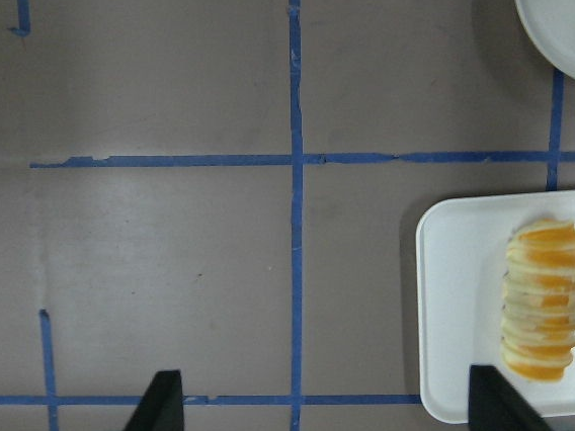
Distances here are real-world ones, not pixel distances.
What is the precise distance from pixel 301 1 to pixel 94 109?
21.2 centimetres

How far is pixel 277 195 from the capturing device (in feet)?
1.457

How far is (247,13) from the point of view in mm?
418

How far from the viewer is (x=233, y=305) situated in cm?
46.1

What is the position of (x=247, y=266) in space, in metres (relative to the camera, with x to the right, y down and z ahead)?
(-0.039, 0.049, 0.455)

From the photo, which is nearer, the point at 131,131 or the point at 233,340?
the point at 131,131

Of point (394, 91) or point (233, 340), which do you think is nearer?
point (394, 91)

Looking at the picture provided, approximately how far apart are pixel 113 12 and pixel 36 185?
175 millimetres

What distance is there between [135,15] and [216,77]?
0.294ft

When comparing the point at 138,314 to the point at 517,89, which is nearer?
the point at 517,89

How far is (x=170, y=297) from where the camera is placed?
46.0 centimetres

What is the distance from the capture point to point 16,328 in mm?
465

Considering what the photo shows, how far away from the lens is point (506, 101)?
1.408 ft

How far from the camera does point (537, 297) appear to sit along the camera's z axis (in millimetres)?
416

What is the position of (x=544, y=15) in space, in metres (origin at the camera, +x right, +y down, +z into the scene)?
(0.225, -0.175, 0.408)

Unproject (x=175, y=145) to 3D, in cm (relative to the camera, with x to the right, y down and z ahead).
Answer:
(-10.4, -6.5, 43.7)

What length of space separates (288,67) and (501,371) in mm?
363

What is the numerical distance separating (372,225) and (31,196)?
0.322m

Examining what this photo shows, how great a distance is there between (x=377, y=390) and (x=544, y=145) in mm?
285

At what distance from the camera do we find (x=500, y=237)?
44.7 centimetres

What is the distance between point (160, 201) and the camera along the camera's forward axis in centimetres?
44.5
